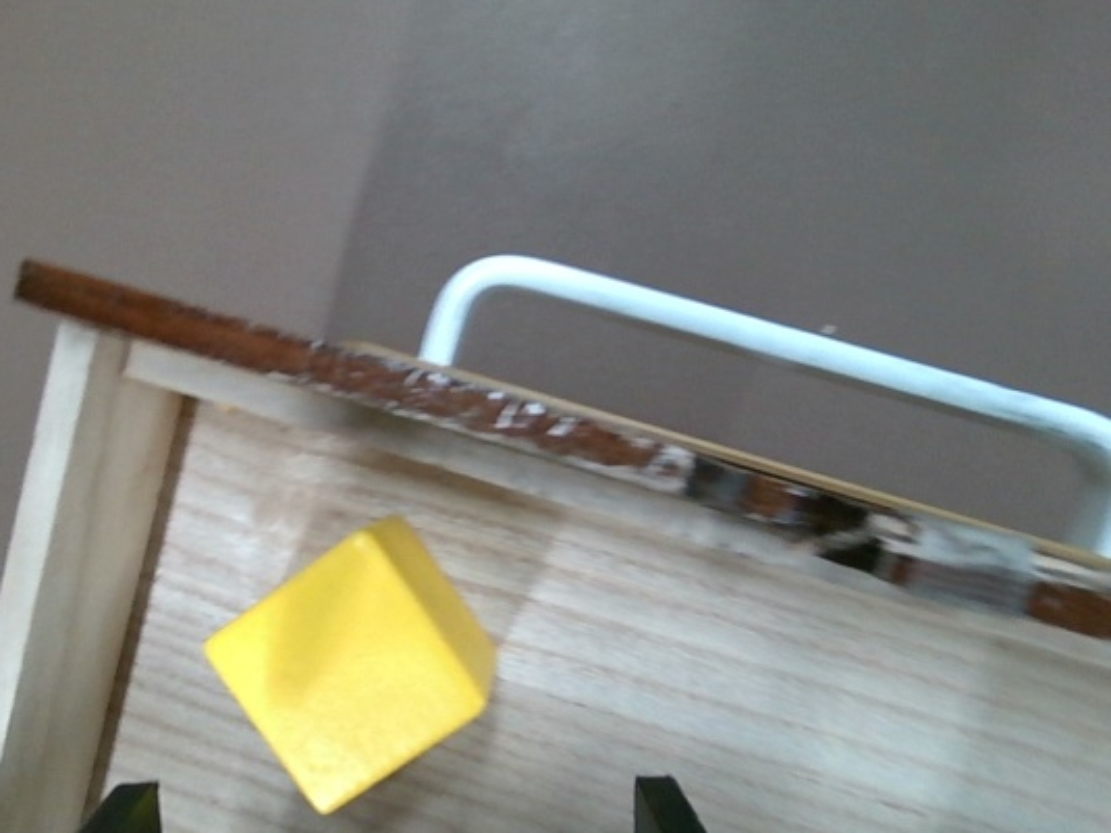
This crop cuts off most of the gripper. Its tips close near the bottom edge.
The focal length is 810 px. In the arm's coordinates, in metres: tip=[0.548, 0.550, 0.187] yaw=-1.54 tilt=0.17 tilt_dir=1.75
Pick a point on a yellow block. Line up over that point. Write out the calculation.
Yellow block: at (360, 663)
Spot straight below the gripper: (413, 761)
Error right in the picture ~ -0.011 m
Error up in the picture ~ 0.022 m
Picture right, in the arm's axes = (cos(yaw), sin(yaw)) = (cos(-1.54), sin(-1.54)) = (0.031, -1.000)
Picture up, in the arm's axes = (-sin(yaw), cos(yaw)) = (1.000, 0.031)
Move = error right * picture right + error up * picture up = -0.011 * (0.031, -1.000) + 0.022 * (1.000, 0.031) = (0.022, 0.012) m
Target = tip + move = (0.548, 0.550) + (0.022, 0.012) = (0.570, 0.562) m
Distance to move = sqrt(0.022**2 + 0.012**2) = 0.025 m
Already lined up (within 0.02 m)? 0.025 >= 0.02, so no
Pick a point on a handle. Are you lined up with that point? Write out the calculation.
Handle: at (1072, 426)
Spot straight below the gripper: (413, 761)
Error right in the picture ~ 0.144 m
Error up in the picture ~ 0.073 m
Picture right, in the arm's axes = (cos(yaw), sin(yaw)) = (cos(-1.54), sin(-1.54)) = (0.031, -1.000)
Picture up, in the arm's axes = (-sin(yaw), cos(yaw)) = (1.000, 0.031)
Move = error right * picture right + error up * picture up = 0.144 * (0.031, -1.000) + 0.073 * (1.000, 0.031) = (0.077, -0.142) m
Target = tip + move = (0.548, 0.550) + (0.077, -0.142) = (0.625, 0.408) m
Distance to move = sqrt(0.077**2 + (-0.142)**2) = 0.162 m
Lined up (within 0.02 m)? 0.162 >= 0.02, so no
